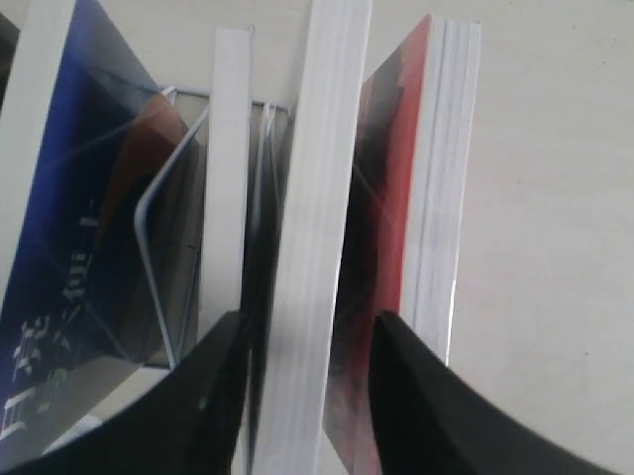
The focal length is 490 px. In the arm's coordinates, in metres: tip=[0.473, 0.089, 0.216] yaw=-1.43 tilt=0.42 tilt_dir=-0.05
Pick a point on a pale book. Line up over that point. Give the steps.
Pale book: pixel (322, 197)
Going straight down, the gripper lands at: (308, 336)
Offset right in the picture ≈ 0.002 m
Offset up in the picture ≈ 0.038 m
Picture right, in the arm's axes = (cos(yaw), sin(yaw)) = (cos(-1.43), sin(-1.43)) = (0.140, -0.990)
Picture up, in the arm's axes = (-sin(yaw), cos(yaw)) = (0.990, 0.140)
Move = offset right × picture right + offset up × picture up = 0.002 × (0.140, -0.990) + 0.038 × (0.990, 0.140) = (0.038, 0.003) m
Target = tip + move = (0.473, 0.089) + (0.038, 0.003) = (0.511, 0.092) m
Distance to move = √(0.038² + 0.003²) = 0.038 m
Already lined up (within 0.02 m)? 0.038 ≥ 0.02, so no
